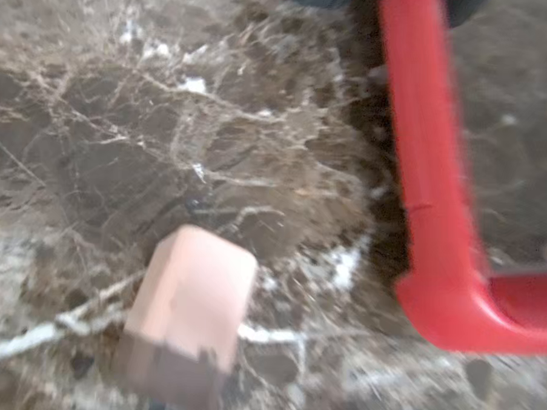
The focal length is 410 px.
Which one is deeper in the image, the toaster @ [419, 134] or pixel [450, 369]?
pixel [450, 369]

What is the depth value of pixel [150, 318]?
4.1 in

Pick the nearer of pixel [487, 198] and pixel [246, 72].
pixel [246, 72]

